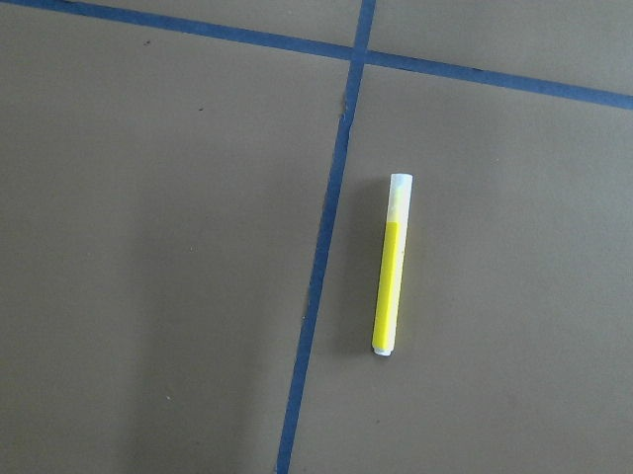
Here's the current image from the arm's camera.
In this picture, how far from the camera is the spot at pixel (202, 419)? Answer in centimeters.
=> 34.4 centimetres
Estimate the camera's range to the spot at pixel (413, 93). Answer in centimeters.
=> 34.1 centimetres
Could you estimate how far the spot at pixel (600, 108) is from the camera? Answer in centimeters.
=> 33.8 centimetres
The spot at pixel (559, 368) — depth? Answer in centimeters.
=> 33.9 centimetres
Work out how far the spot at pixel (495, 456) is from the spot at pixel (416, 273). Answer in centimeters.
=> 14.9 centimetres
